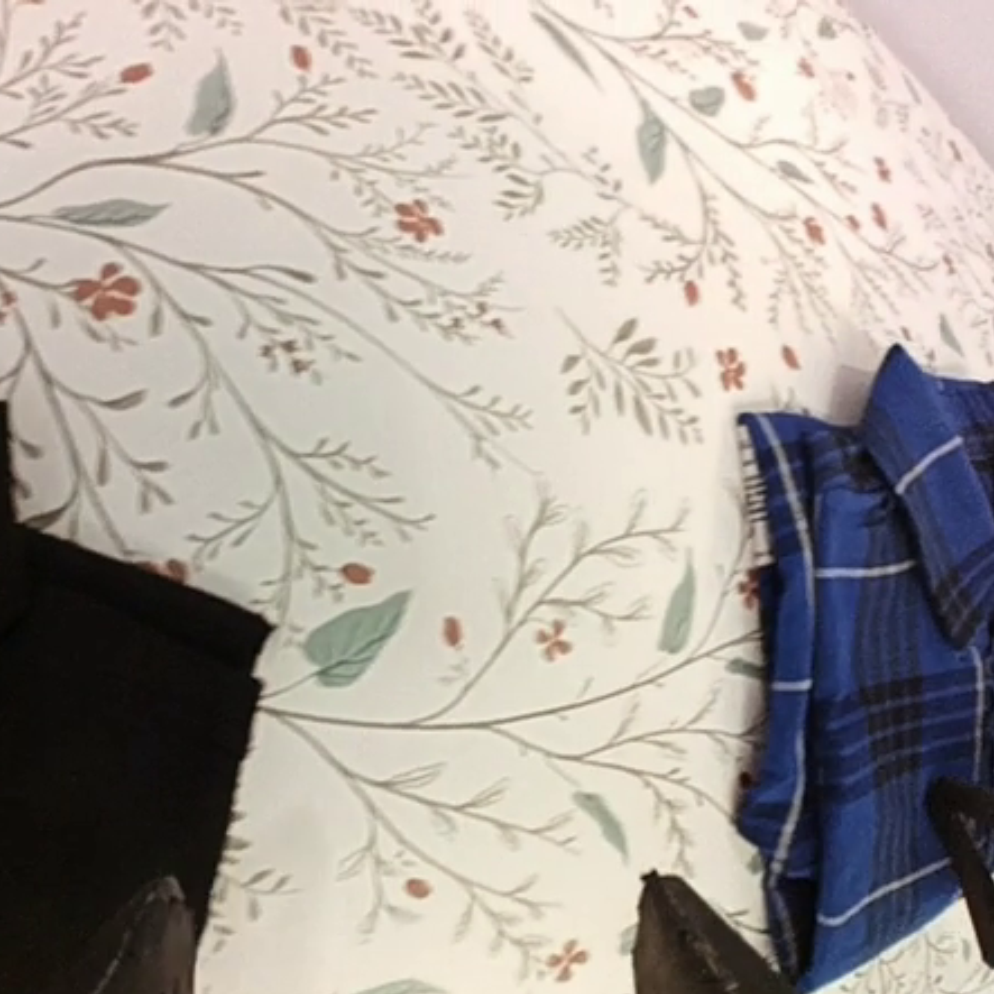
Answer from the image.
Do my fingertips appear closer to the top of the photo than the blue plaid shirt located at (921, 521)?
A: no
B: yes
A
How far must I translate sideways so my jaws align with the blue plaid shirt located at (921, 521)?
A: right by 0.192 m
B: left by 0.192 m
A
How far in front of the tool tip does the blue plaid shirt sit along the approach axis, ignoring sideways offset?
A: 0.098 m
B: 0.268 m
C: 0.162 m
C
